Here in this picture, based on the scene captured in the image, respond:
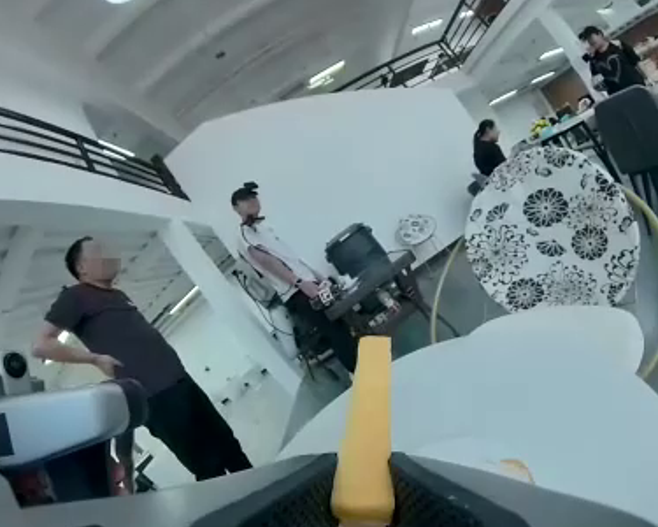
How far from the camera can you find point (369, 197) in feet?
10.855

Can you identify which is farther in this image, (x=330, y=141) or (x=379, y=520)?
(x=330, y=141)

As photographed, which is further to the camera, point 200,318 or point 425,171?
point 200,318

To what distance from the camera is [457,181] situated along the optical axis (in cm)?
328.2

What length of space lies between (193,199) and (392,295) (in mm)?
3027

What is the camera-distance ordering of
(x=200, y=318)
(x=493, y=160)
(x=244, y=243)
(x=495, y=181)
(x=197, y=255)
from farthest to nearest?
(x=200, y=318)
(x=197, y=255)
(x=493, y=160)
(x=244, y=243)
(x=495, y=181)

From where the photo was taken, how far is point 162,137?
4.417m

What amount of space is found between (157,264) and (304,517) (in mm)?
4329

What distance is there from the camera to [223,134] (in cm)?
343.5

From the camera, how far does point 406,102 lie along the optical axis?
336.7 cm

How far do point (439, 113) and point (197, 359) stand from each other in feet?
20.976

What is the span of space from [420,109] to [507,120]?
368.2 cm

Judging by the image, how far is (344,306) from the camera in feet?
4.960

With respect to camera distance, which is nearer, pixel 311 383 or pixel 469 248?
pixel 469 248

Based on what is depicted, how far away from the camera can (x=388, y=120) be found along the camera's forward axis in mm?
3339

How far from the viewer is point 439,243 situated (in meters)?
3.277

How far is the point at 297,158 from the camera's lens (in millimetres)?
3353

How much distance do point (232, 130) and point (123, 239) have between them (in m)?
1.879

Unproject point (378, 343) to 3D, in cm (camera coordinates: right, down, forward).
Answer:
(2.9, 4.7, 15.0)

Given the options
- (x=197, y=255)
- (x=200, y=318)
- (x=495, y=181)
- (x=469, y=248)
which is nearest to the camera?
(x=495, y=181)

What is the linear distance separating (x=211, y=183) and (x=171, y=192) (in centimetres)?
60.3

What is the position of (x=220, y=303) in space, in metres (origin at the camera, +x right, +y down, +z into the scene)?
(-1.190, 0.396, 2.819)

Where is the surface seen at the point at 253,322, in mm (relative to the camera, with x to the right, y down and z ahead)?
(-834, 619, 2835)
